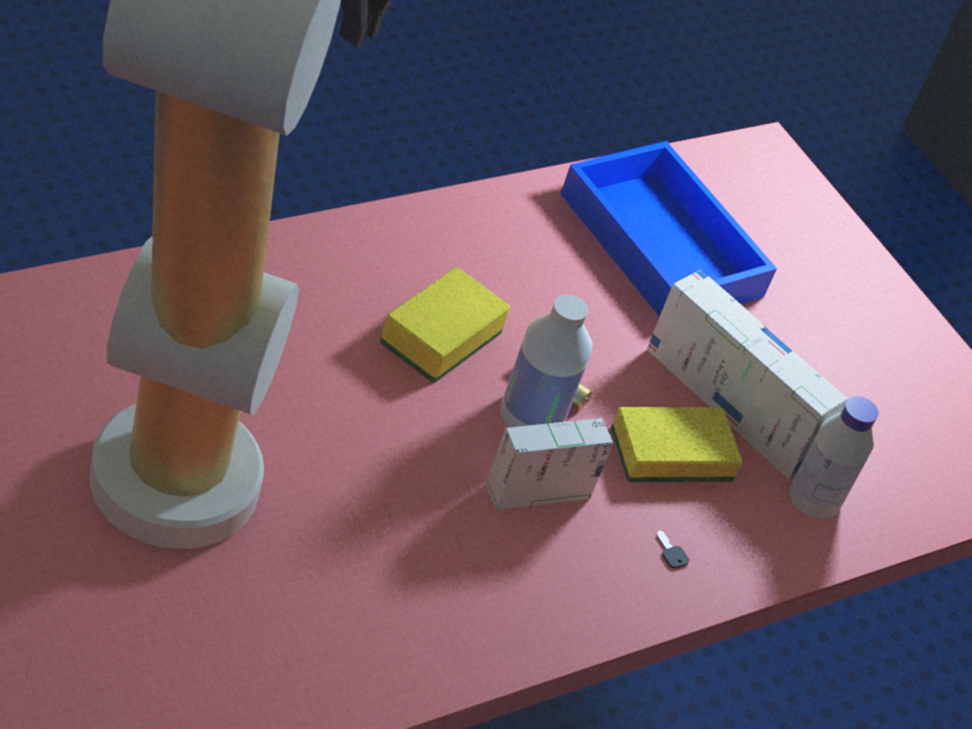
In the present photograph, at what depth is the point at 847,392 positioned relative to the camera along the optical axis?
1959 millimetres

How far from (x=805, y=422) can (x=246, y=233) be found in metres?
0.631

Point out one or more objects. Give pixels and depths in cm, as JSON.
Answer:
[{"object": "sponge", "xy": [444, 325], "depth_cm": 184.5}]

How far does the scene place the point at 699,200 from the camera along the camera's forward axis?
2.065 m

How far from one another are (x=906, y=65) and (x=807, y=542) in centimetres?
212.5

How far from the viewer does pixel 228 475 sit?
1.671 metres

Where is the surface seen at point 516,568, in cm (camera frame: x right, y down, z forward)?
(2.6, 17.0, 171.8)

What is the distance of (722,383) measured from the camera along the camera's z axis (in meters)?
1.877

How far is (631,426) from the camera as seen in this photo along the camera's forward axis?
1823mm

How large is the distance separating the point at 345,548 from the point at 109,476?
0.201 meters

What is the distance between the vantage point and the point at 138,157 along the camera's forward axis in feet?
10.228

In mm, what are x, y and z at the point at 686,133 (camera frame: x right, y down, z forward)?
(339, -390, 3467)

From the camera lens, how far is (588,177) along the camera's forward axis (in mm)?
2057

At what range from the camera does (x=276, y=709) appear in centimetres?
156.9

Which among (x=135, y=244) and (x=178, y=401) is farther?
(x=135, y=244)

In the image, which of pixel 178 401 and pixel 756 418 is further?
pixel 756 418

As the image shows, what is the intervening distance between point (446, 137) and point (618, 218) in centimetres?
135.3
